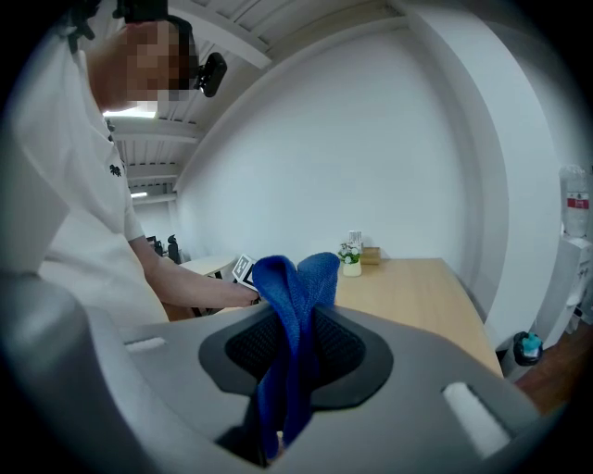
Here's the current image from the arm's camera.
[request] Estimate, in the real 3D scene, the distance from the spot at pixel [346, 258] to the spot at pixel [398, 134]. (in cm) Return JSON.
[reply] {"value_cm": 83.1}
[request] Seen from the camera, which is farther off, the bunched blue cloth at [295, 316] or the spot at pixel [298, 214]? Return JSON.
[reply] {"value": "spot at pixel [298, 214]"}
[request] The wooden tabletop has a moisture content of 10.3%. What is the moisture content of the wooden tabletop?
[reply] 10.3%
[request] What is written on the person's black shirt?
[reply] The person's shirt is white, not black, and the small dark markings on it aren't clear enough to read.
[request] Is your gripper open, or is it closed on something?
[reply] It is closed on a piece of fabric.
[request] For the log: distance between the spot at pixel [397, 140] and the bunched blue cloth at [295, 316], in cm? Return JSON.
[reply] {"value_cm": 105.4}
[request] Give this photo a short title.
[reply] Robot gripper holding blue cloth
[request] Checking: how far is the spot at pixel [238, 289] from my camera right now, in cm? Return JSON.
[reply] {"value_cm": 33.2}
